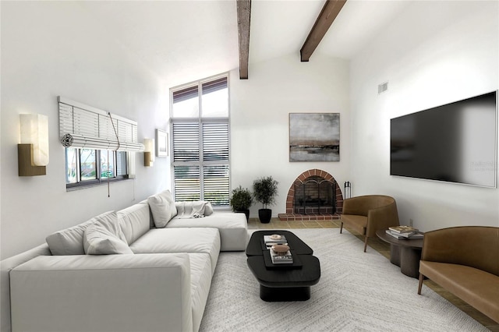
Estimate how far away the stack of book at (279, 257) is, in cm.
259.2
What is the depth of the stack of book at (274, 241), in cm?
318.8
